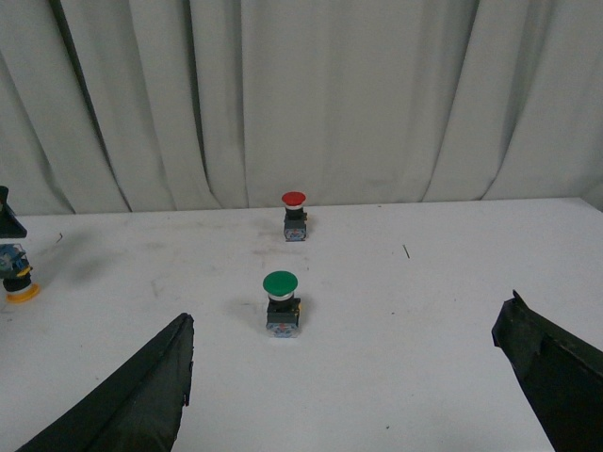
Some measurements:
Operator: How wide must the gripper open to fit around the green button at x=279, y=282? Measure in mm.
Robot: 38
